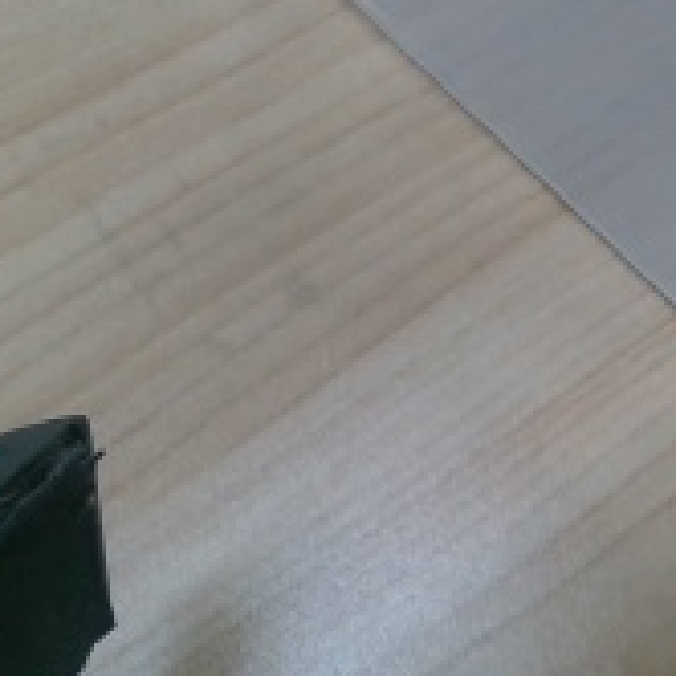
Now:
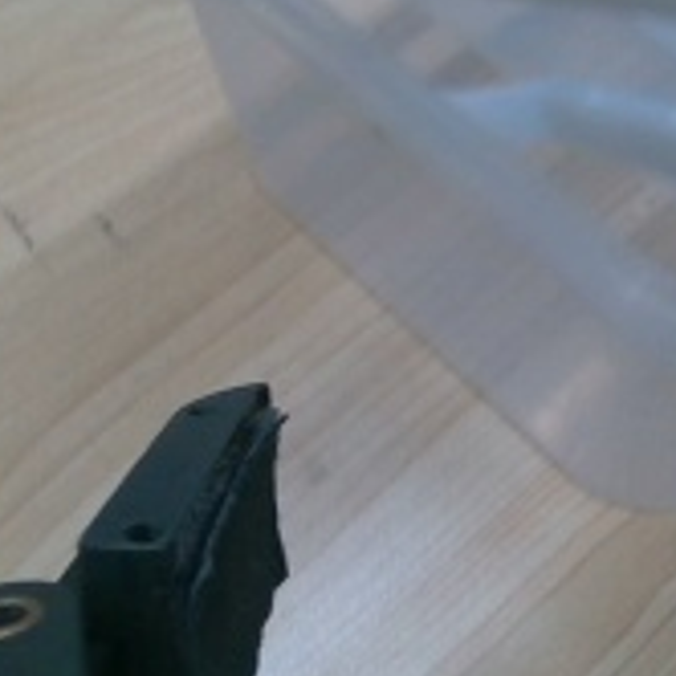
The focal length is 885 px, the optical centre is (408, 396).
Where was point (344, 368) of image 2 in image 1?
[360, 154]
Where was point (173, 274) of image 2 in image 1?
[125, 17]
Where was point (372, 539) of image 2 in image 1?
[378, 396]
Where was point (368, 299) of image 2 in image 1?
[407, 69]
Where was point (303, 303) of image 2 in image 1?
[310, 67]
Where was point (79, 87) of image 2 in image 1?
out of view
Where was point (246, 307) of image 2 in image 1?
[225, 65]
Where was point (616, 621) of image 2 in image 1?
out of view
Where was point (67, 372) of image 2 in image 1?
out of view
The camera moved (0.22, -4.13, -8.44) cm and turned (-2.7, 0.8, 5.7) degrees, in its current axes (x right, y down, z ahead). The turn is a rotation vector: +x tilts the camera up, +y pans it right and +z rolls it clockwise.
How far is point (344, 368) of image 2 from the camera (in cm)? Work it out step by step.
In image 1: (360, 154)
Lens distortion: small
Without the rotation = (360, 154) rotated by (2.7, -0.8, -5.7) degrees = (321, 115)
Parallax in y = 115 − 368 = -253 px
Pixels from centre = 115 − 396 = -281 px
Depth = (focal length × move down − pixels from centre × move ahead) ÷ parallax = (885 × (-4.13) − (-281) × (-8.44)) ÷ (-253) = (-3655.05 − 2371.64) ÷ (-253) = -6026.69 ÷ (-253) = 23.8 cm
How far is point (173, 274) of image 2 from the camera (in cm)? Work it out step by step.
In image 1: (125, 17)
Lens distortion: small
Without the rotation = (125, 17) rotated by (2.7, -0.8, -5.7) degrees = (66, -4)
Parallax in y = -4 − 274 = -278 px
Pixels from centre = -4 − 396 = -400 px
Depth = (focal length × move down − pixels from centre × move ahead) ÷ parallax = (885 × (-4.13) − (-400) × (-8.44)) ÷ (-278) = (-3655.05 − 3376) ÷ (-278) = -7031.05 ÷ (-278) = 25.3 cm
